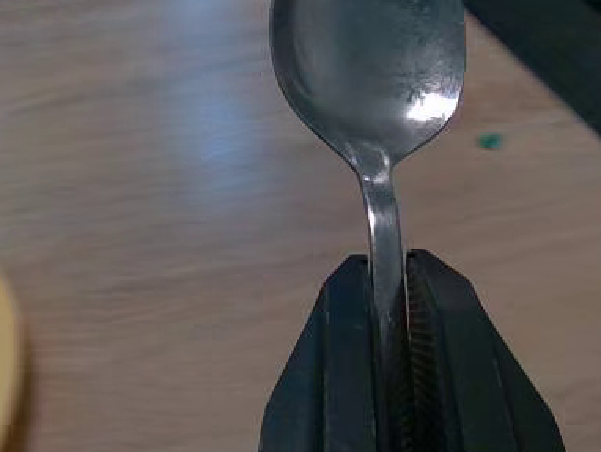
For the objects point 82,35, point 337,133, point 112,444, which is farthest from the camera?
point 82,35

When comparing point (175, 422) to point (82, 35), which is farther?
point (82, 35)

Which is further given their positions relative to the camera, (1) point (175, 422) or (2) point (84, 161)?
(2) point (84, 161)

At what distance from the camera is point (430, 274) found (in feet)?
0.309

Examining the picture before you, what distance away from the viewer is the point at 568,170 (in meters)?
0.262

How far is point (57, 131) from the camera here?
0.326m

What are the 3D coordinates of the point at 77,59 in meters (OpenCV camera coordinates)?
(-0.138, -0.103, 0.393)

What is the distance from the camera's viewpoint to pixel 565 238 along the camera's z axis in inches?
9.14

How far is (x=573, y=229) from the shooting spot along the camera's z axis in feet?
0.773

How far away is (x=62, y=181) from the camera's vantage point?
0.289m

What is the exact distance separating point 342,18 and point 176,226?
0.144 metres

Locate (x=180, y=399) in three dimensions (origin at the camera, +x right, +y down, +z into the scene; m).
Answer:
(-0.036, 0.051, 0.193)

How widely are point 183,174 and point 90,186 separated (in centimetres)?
4.1

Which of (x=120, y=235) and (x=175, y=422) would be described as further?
(x=120, y=235)

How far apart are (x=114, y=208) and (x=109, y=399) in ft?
0.319

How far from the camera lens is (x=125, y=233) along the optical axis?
25.5cm

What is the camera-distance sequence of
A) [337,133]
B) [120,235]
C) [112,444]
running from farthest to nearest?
[120,235]
[112,444]
[337,133]

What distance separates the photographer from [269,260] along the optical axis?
23.6cm

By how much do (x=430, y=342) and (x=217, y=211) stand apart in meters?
0.186

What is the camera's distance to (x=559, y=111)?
30.0 centimetres

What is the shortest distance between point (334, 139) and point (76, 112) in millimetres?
252

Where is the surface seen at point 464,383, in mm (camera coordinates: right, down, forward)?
(19, 18, 74)

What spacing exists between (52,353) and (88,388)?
0.021 m
